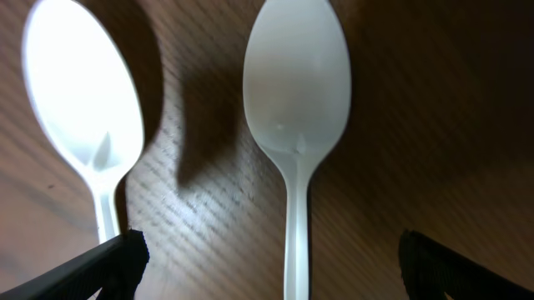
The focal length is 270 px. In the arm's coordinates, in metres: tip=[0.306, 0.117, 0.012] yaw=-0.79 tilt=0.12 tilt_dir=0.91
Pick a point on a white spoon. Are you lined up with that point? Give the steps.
White spoon: at (80, 87)
Going straight down, the gripper lands at: (267, 210)
Error right in the image ~ -0.067 m
Error up in the image ~ 0.052 m
Image right, in the arm's axes = (cos(yaw), sin(yaw)) = (cos(-0.79), sin(-0.79)) = (0.704, -0.710)
Image up, in the arm's axes = (-sin(yaw), cos(yaw)) = (0.710, 0.704)
Move = error right * image right + error up * image up = -0.067 * (0.704, -0.710) + 0.052 * (0.710, 0.704) = (-0.010, 0.084) m
New position = tip + move = (0.306, 0.117) + (-0.010, 0.084) = (0.296, 0.201) m
Distance to move = sqrt((-0.010)**2 + 0.084**2) = 0.085 m
Lined up (within 0.02 m)? 0.085 >= 0.02, so no
